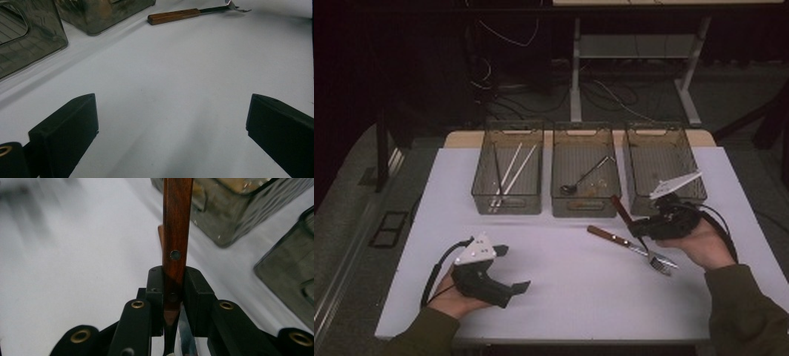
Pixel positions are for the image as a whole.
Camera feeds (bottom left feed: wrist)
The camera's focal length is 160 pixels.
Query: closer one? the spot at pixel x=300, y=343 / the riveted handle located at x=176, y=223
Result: the spot at pixel x=300, y=343
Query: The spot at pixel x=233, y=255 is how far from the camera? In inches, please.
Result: ~6.8 in
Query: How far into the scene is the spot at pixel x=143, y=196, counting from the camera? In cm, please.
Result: ~23.0 cm
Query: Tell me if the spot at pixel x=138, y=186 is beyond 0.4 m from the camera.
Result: no
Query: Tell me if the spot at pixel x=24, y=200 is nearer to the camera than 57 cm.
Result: yes
